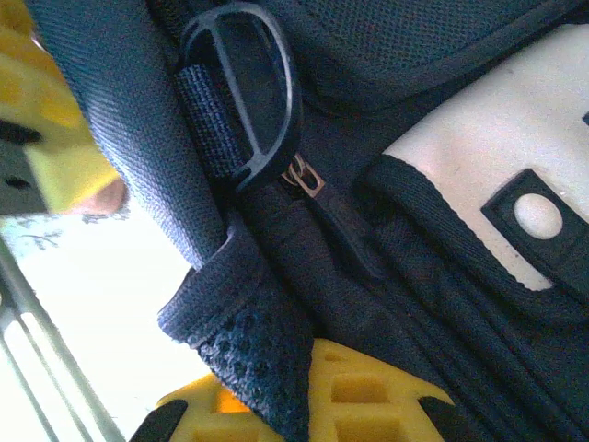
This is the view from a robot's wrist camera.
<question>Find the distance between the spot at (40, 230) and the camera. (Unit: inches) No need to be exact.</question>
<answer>14 in</answer>
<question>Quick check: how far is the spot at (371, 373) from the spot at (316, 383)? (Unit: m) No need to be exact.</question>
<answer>0.01 m</answer>
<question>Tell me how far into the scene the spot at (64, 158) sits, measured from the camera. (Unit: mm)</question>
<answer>92 mm</answer>
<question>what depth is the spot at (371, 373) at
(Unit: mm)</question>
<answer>72 mm</answer>
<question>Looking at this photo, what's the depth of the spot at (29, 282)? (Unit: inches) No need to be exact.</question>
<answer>14 in</answer>
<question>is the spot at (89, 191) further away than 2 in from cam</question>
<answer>yes</answer>
